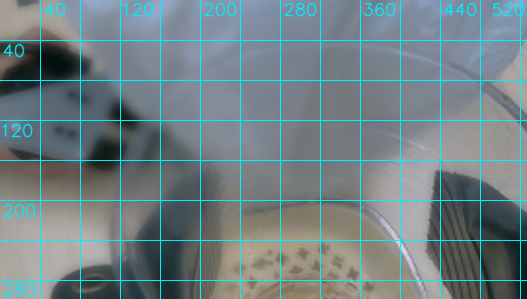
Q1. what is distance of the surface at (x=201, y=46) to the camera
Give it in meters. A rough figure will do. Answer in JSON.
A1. {"answer_m": 0.17}

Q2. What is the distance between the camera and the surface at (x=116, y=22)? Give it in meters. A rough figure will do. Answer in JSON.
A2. {"answer_m": 0.17}

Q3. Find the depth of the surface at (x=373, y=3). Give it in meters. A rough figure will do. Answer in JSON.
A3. {"answer_m": 0.15}

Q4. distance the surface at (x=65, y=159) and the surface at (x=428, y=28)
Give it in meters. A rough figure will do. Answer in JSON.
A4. {"answer_m": 0.22}

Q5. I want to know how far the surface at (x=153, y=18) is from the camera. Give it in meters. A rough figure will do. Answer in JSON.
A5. {"answer_m": 0.17}

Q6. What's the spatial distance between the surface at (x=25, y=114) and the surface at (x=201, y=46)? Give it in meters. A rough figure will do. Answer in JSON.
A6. {"answer_m": 0.15}

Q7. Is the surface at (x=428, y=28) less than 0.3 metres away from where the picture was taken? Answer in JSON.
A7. {"answer": true}

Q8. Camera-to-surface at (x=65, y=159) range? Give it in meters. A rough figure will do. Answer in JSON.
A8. {"answer_m": 0.26}

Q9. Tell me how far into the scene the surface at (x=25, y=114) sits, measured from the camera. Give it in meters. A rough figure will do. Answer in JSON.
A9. {"answer_m": 0.26}

